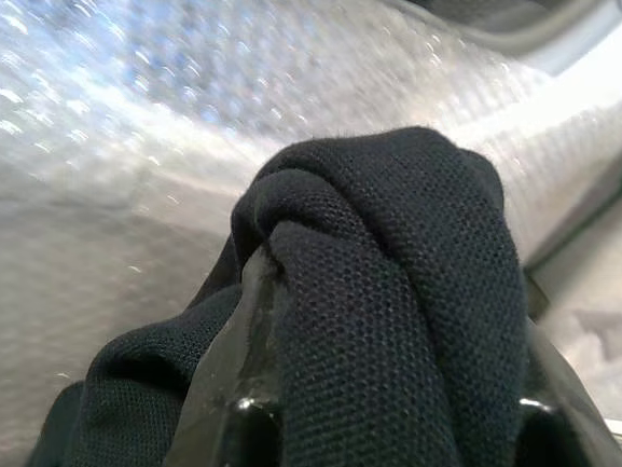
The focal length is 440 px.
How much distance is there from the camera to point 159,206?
7.06 inches

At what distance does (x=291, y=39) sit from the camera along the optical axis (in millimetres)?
169

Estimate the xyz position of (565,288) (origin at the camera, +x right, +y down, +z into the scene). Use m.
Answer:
(0.272, 0.059, 0.458)

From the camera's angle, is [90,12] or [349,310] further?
[90,12]

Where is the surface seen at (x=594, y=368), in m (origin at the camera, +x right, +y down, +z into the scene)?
(0.281, 0.134, 0.424)

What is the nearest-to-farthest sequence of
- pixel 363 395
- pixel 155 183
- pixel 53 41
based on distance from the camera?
pixel 363 395, pixel 53 41, pixel 155 183

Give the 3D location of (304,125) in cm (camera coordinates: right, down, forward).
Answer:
(-0.3, -4.7, 19.0)

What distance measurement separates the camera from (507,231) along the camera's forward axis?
0.195ft

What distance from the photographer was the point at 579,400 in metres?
0.06

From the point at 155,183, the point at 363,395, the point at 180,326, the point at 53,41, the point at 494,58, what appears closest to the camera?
the point at 363,395

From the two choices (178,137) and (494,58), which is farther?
(494,58)

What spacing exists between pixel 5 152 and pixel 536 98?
0.859ft

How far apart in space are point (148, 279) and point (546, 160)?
0.798ft

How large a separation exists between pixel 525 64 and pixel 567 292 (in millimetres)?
305

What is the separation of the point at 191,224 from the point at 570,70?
0.784 ft

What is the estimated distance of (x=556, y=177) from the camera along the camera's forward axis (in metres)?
0.28

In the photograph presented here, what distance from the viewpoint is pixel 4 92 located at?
0.14 m

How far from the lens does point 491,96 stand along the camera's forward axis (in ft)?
0.77

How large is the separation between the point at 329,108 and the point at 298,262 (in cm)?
14.2

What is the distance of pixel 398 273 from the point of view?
5.7 centimetres

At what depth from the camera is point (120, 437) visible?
0.09m

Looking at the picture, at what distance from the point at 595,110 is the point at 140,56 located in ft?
0.89

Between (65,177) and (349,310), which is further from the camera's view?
(65,177)
